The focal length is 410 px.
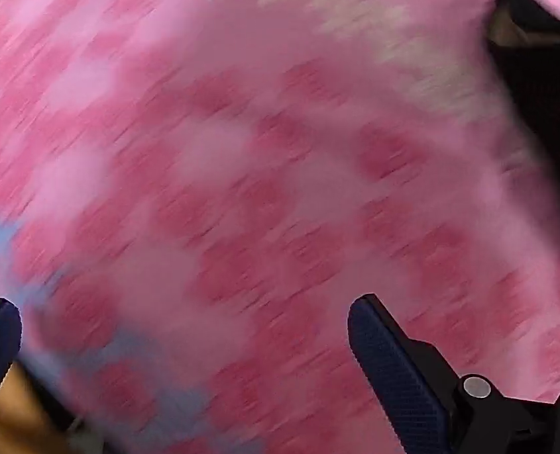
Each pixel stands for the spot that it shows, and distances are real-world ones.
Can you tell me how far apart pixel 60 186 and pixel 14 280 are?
0.06 metres

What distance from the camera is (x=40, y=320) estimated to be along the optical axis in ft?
0.56

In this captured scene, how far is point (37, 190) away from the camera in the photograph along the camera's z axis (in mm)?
183

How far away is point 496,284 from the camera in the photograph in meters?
0.19

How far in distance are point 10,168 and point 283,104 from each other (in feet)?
0.51

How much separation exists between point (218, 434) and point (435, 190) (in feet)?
0.51

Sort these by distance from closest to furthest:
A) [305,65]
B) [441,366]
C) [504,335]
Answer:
1. [441,366]
2. [504,335]
3. [305,65]

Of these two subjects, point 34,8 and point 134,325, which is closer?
point 134,325

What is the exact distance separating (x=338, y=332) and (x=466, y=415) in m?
0.10

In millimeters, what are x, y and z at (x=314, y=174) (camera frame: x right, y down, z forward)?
(17, -25, 200)

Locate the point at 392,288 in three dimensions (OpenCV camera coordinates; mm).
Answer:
(52, 29, 183)

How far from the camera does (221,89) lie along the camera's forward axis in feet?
0.70

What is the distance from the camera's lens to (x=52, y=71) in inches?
8.30

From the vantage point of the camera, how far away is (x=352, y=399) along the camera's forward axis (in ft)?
0.54

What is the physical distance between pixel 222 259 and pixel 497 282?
0.14m

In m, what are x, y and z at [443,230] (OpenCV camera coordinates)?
(0.083, 0.003, 0.195)

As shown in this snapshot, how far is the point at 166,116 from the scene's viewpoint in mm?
204

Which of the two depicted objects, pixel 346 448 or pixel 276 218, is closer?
pixel 346 448

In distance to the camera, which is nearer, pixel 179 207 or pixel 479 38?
pixel 179 207

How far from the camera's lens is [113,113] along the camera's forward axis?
0.20 meters

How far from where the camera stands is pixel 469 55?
0.788 feet

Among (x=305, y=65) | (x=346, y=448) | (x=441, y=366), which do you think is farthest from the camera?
(x=305, y=65)

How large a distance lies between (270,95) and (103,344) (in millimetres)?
152
